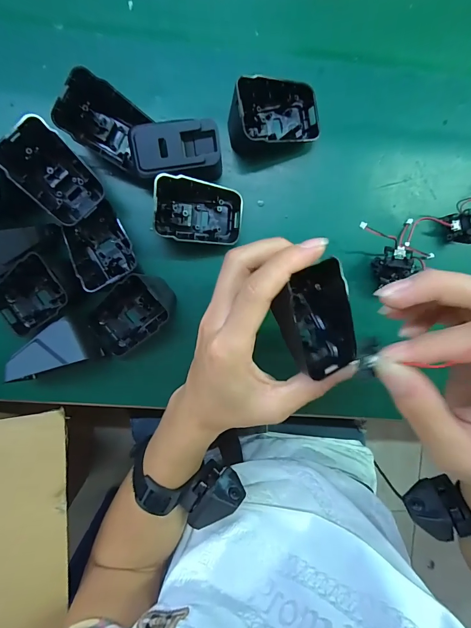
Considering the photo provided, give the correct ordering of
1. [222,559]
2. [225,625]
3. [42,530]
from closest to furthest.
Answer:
[225,625] < [222,559] < [42,530]

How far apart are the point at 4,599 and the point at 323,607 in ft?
1.069

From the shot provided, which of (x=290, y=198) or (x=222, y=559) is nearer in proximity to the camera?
(x=290, y=198)

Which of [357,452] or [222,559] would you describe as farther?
[357,452]

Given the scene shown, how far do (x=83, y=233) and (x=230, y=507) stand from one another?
25.4 centimetres

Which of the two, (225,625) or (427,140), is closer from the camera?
(225,625)

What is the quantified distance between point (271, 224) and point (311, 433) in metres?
0.268

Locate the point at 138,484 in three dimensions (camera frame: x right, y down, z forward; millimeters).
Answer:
(-82, 144, 280)

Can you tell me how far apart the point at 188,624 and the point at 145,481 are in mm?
102

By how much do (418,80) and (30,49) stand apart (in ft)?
1.030

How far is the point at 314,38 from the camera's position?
27.9 centimetres

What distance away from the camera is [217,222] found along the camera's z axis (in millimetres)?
275

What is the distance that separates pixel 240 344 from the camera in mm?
192

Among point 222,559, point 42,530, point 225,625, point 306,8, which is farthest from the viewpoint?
point 42,530

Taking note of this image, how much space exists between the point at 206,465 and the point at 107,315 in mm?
163

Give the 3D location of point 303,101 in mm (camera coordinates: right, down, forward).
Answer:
(54, -170, 265)

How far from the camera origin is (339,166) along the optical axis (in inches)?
11.25

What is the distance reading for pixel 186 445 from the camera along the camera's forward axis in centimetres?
25.2

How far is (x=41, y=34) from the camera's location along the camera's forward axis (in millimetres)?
260

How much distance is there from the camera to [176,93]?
0.268 meters

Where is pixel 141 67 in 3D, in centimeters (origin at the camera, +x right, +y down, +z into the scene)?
(-7.5, -19.6, 26.4)

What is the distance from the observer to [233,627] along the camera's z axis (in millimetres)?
242

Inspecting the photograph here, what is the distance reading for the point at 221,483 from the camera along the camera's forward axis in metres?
0.281
